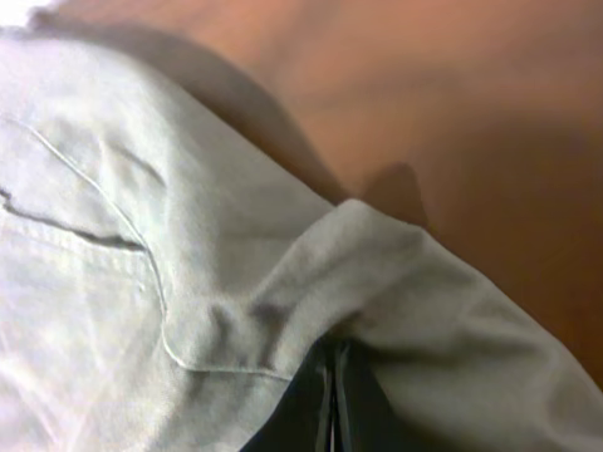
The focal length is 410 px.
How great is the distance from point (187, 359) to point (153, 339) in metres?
0.016

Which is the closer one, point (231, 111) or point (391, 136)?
point (391, 136)

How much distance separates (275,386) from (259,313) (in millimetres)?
19

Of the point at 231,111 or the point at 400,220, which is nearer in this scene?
the point at 400,220

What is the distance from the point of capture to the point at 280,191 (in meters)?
0.112

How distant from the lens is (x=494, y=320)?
0.260ft

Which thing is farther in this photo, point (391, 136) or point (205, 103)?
point (205, 103)

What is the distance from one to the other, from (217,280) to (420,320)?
0.058 m

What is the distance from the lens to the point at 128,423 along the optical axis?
135 mm

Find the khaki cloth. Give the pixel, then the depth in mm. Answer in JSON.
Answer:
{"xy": [190, 289], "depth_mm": 123}

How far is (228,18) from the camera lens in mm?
133

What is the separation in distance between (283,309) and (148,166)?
0.071 metres

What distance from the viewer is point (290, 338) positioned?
10.4cm

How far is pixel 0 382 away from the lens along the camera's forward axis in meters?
0.178

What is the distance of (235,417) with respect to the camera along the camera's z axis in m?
0.114

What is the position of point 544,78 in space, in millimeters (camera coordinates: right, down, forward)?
(49, -30, 77)

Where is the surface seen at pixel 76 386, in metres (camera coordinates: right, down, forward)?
(-0.080, 0.057, 0.153)

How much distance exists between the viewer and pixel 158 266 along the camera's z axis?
133 millimetres
